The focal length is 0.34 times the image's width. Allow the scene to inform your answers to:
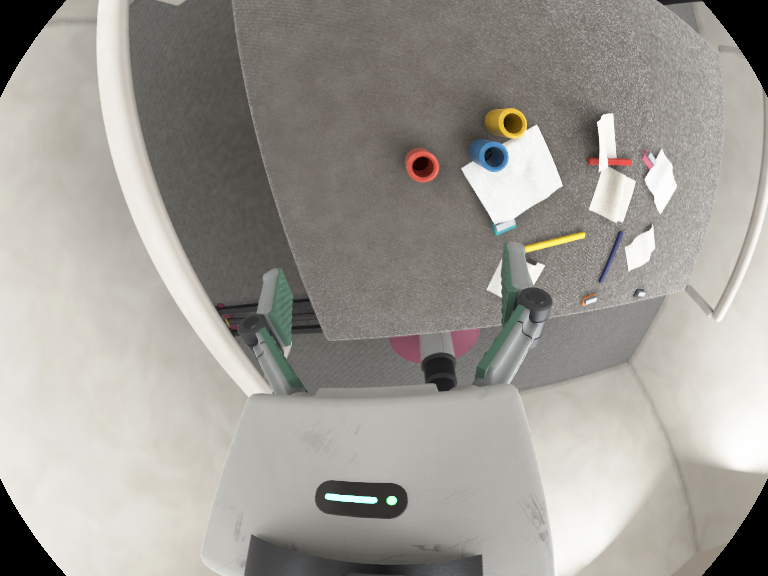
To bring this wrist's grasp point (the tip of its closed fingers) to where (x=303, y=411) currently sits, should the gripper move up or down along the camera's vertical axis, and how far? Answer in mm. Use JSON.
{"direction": "down", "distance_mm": 43}

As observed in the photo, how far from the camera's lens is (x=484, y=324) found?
56.5 cm

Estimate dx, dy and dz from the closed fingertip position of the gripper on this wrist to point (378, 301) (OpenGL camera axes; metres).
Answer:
(-0.016, -0.039, -0.379)

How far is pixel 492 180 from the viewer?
1.232 ft

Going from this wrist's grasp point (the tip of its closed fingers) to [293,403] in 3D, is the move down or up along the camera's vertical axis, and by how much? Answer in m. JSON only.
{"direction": "down", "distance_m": 0.042}

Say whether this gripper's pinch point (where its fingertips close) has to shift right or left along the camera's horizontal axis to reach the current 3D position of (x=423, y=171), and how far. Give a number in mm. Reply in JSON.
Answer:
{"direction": "right", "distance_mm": 56}

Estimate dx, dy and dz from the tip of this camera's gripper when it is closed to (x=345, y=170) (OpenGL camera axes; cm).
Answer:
(-6.6, 17.7, -22.5)

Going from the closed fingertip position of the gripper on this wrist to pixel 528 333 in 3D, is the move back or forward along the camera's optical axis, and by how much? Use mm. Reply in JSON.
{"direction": "back", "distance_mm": 66}

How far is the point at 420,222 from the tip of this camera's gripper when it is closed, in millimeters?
297

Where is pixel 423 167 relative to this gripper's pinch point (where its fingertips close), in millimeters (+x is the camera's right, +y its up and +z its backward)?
(58, 179, -217)

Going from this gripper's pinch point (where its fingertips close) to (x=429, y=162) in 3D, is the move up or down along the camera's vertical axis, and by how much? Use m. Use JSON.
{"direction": "up", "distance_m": 0.181}

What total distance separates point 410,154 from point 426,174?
0.037 meters

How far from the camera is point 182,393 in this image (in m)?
1.300

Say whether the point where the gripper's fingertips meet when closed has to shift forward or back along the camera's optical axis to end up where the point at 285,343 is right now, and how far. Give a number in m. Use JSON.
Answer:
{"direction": "back", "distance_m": 0.027}

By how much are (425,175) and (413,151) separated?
1.58 inches

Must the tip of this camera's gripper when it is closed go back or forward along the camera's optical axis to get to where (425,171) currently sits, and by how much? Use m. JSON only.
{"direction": "forward", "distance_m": 0.200}

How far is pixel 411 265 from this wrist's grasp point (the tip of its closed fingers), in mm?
329

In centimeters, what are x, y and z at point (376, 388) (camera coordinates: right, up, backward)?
(-0.2, -2.8, -6.8)

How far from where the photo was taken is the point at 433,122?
331 mm

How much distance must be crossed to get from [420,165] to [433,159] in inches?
2.62
